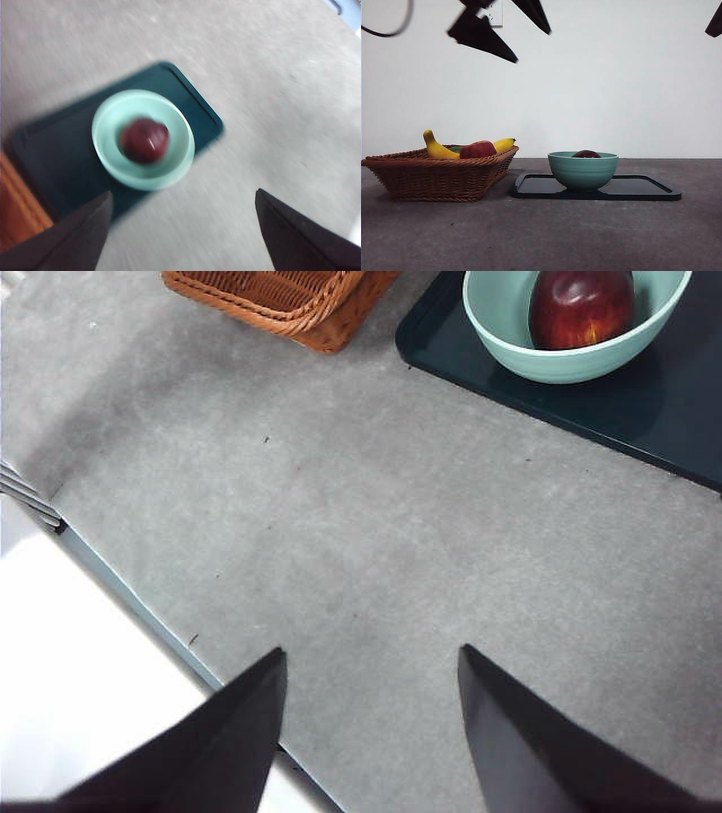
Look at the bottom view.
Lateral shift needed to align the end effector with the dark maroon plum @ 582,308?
right: 4.6 inches
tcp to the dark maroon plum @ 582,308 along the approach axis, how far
~8.0 inches
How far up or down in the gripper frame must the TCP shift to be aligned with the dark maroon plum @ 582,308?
up: 3.5 inches
